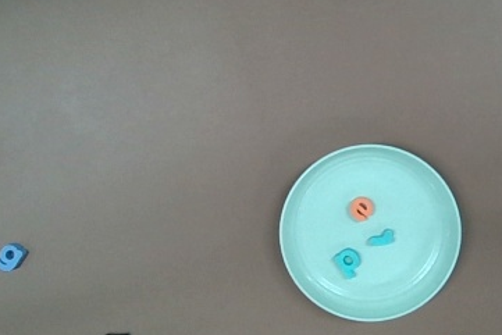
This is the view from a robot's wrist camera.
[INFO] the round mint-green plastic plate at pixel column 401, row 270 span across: 20 cm
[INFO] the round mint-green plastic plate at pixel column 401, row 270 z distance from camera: 61 cm
